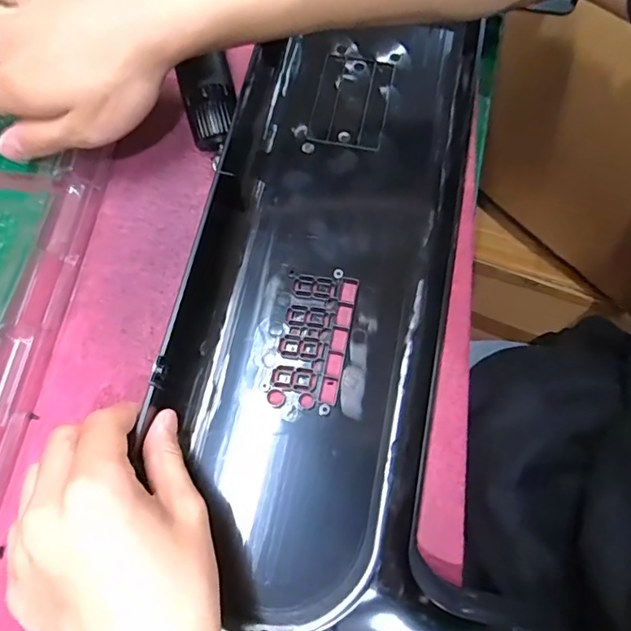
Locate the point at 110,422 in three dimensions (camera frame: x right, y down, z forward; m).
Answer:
(-0.091, 0.048, 0.228)

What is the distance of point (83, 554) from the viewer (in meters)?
0.188

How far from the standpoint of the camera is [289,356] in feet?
0.986

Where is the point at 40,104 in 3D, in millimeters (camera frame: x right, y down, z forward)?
(-148, -113, 283)

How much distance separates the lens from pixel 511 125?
54.1cm

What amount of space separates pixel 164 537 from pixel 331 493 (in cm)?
10.3

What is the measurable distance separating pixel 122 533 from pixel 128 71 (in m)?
0.230

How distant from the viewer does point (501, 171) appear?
22.65 inches

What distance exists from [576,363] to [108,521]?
1.328 ft

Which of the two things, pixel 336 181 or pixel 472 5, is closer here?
pixel 472 5

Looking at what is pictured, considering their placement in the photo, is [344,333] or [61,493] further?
[344,333]

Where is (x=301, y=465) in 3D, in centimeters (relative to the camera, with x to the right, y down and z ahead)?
(-0.8, 8.3, 28.1)

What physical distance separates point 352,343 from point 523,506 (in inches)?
8.26

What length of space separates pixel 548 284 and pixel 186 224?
455 millimetres

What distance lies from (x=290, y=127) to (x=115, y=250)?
0.144m

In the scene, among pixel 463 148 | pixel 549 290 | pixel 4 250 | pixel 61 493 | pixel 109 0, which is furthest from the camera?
pixel 549 290

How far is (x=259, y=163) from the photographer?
34.7cm

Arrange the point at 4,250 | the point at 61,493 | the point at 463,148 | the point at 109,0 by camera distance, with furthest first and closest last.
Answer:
the point at 463,148 > the point at 4,250 > the point at 109,0 > the point at 61,493

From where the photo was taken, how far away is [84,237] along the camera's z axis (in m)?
0.330

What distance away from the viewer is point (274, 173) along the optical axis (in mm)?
346

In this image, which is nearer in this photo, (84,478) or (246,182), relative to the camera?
(84,478)

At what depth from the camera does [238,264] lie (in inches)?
12.74

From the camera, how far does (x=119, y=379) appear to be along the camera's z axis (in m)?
0.302
